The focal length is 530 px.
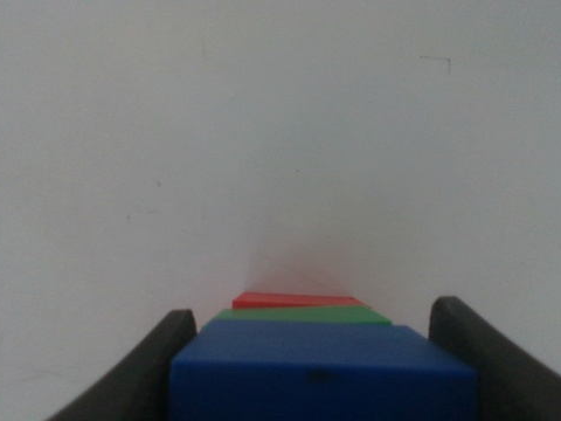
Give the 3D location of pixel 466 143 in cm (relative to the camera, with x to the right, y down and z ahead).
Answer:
(9.0, -3.2, 25.2)

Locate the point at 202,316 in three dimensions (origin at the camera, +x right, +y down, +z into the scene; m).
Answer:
(-0.035, 0.047, 0.238)

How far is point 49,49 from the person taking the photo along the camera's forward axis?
251 mm

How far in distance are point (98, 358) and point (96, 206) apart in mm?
67

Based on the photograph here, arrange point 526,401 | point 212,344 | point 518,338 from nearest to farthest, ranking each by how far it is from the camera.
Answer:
point 526,401, point 212,344, point 518,338

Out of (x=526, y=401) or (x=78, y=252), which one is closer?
(x=526, y=401)

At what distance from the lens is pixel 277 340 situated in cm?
13.4

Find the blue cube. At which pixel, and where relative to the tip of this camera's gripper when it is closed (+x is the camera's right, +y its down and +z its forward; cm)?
[324,373], offset (0.0, 0.0, -1.7)

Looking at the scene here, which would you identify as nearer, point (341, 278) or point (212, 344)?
point (212, 344)

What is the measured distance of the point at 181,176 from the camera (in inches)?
9.65

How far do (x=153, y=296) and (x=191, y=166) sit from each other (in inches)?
2.39

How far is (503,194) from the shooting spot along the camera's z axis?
24.9cm

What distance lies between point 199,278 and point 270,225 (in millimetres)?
40

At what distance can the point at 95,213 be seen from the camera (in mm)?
243

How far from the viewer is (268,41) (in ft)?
0.830

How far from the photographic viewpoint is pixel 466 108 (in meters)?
0.253

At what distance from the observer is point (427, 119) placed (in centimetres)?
25.1

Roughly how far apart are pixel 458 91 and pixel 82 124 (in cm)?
17.8
